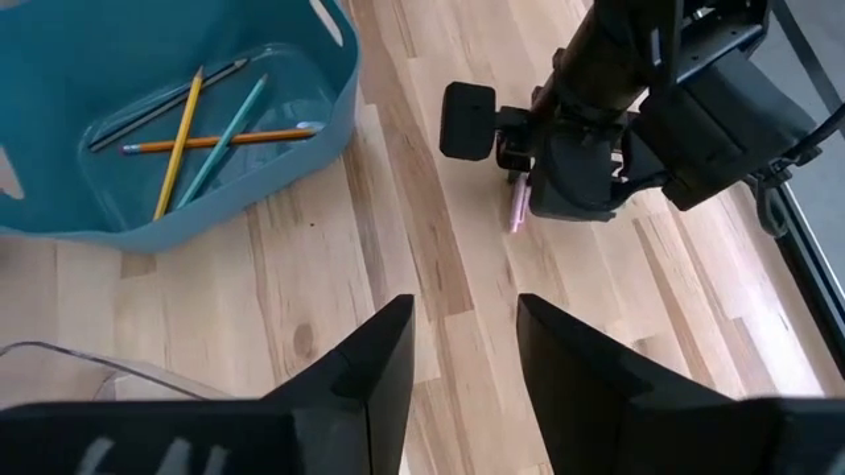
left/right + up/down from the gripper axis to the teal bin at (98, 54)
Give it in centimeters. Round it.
30 centimeters to the left, 8 centimeters up
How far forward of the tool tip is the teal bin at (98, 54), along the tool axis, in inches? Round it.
about 12 inches
